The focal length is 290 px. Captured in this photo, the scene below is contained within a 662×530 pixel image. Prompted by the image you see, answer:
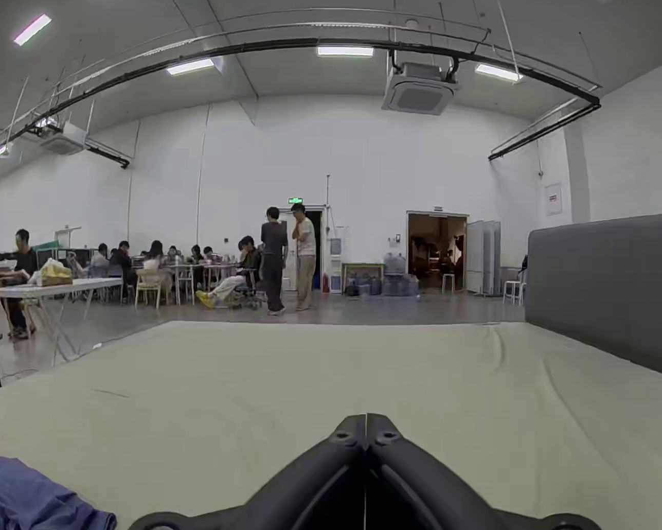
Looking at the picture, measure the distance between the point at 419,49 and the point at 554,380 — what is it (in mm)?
4106

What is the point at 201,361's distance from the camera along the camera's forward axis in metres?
0.889

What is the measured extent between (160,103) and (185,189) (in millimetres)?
2778

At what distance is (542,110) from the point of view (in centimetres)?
610.4

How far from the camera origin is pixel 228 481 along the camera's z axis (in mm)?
345

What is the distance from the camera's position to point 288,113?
722.3cm

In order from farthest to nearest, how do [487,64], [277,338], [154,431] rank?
[487,64]
[277,338]
[154,431]

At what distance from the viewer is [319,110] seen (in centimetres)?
718.9

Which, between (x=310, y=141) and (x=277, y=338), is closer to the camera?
(x=277, y=338)

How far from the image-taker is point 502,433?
0.424m

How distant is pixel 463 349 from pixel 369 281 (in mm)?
5644

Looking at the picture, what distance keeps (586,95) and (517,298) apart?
4.456 metres

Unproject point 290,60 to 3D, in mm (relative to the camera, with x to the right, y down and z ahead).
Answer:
(-1024, -4680, 5700)

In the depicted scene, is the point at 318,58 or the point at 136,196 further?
the point at 136,196

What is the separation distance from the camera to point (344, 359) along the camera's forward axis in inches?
36.09

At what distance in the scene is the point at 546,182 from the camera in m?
6.610

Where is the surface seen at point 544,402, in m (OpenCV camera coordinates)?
(0.491, 0.314, 0.503)

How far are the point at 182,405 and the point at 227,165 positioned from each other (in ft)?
25.397

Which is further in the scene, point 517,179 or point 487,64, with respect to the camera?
point 517,179

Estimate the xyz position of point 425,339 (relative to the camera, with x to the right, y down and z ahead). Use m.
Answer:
(0.385, 0.304, 1.131)

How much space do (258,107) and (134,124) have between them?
167.61 inches

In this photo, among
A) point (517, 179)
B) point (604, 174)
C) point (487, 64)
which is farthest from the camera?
point (517, 179)

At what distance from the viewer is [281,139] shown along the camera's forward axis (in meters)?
7.246
